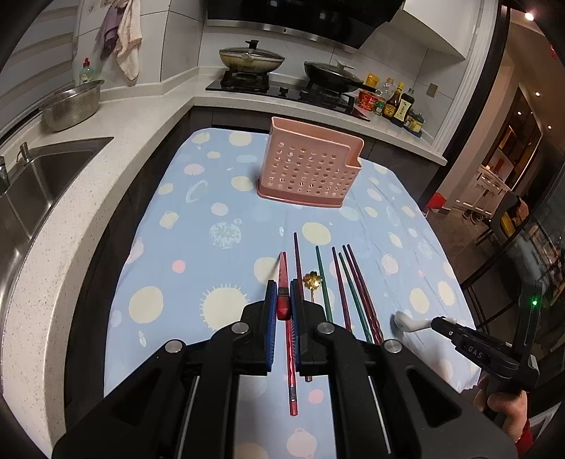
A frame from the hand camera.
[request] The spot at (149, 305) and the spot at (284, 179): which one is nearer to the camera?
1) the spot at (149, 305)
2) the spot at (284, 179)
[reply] 1
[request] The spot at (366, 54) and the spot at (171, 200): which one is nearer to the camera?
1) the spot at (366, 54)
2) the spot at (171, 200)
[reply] 2
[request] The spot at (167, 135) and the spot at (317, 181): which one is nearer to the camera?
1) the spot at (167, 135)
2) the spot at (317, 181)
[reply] 2
